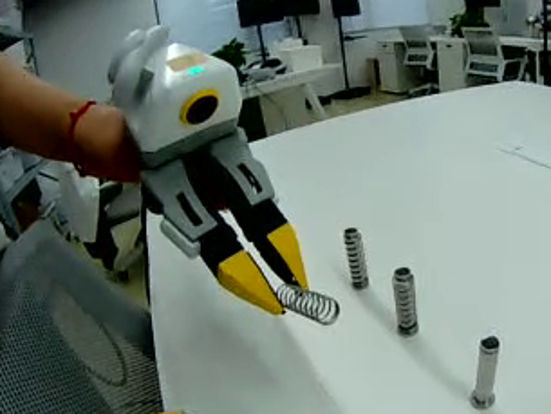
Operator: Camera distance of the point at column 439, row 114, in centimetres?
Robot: 81.7
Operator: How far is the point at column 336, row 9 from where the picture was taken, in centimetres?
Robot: 449.6
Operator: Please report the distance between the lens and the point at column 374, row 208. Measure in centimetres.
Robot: 47.3
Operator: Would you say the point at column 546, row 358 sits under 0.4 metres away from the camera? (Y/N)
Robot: Y.
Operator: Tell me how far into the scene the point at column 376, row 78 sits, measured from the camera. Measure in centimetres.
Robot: 497.4
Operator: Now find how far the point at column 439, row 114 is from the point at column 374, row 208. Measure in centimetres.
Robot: 48.2
